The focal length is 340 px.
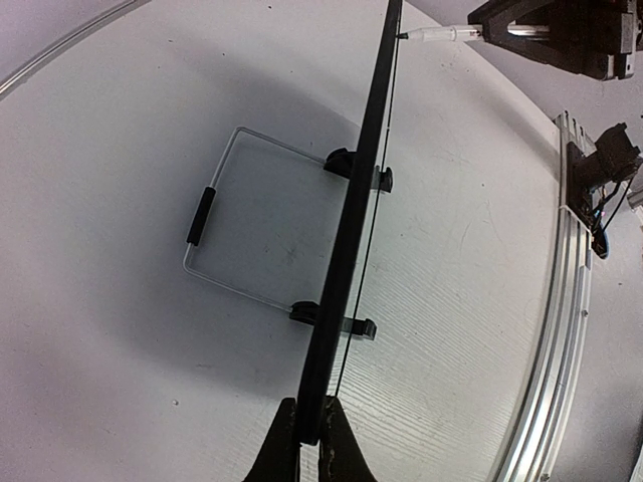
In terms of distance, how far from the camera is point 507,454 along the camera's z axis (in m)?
0.29

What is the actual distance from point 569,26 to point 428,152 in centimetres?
26.8

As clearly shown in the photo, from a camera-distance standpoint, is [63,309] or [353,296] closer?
[63,309]

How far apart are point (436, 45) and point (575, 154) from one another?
35.7cm

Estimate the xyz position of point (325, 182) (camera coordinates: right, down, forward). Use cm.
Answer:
(1.2, -5.3, 34.4)

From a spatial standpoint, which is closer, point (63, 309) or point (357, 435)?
point (63, 309)

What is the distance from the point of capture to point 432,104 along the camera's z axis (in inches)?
17.87

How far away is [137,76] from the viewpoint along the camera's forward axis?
32.6 centimetres

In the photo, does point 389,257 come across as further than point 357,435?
Yes

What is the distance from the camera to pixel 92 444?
19.4 cm

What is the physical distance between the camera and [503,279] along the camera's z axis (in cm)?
37.5

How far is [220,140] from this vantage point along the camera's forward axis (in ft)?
1.07

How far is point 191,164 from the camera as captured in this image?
1.008 feet

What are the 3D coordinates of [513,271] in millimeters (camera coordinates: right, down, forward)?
(257, 47, 385)

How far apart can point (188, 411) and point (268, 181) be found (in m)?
0.22

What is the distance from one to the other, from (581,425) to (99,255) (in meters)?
0.62

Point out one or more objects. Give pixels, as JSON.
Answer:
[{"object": "wire stand", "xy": [202, 216]}]

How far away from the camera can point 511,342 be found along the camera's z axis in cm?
34.5
